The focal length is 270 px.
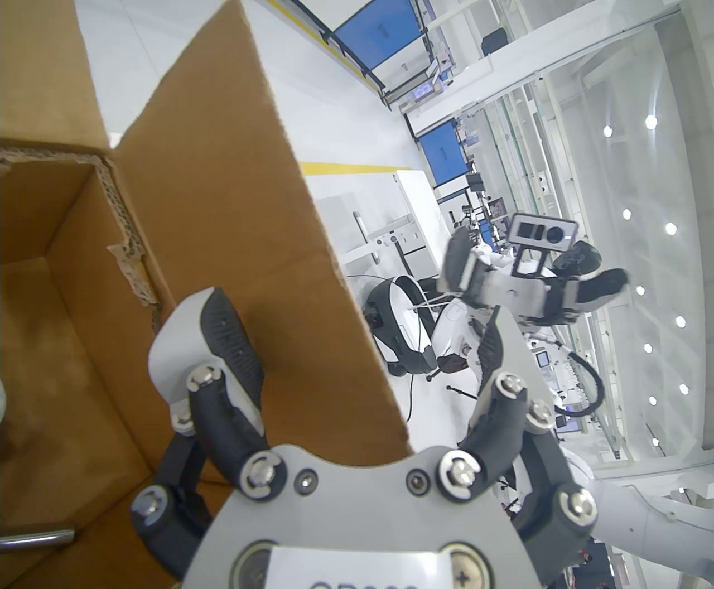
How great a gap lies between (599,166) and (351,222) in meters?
8.735

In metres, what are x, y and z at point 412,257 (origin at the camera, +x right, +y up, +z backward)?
(0.578, 0.439, -3.182)

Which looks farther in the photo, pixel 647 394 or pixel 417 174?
pixel 647 394

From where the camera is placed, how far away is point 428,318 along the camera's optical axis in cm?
208.5

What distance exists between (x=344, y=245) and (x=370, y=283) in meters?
0.369

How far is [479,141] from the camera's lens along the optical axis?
25.435 feet

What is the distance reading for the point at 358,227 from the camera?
236.4 centimetres

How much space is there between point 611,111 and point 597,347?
6.433 metres

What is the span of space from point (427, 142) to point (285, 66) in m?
6.405

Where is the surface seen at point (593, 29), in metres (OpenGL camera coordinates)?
(4.770, 5.550, -4.717)

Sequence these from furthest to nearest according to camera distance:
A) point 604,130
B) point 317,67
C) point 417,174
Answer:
point 604,130 > point 317,67 > point 417,174

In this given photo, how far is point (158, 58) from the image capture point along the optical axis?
104.3 centimetres

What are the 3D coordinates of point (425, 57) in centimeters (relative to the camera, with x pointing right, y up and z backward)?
(113.7, 443.3, -474.3)

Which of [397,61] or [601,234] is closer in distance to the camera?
[397,61]

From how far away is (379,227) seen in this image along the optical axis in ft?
9.319

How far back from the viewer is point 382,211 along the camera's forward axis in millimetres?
3108

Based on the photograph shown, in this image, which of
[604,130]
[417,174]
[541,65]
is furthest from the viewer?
[604,130]

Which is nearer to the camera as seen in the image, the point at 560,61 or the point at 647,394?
the point at 560,61

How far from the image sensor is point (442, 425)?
8.926ft

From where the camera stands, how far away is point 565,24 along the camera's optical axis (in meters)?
4.850

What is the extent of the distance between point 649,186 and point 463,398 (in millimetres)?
8106

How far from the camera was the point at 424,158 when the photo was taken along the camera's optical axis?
760.5 cm

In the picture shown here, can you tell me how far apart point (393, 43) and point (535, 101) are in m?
5.151
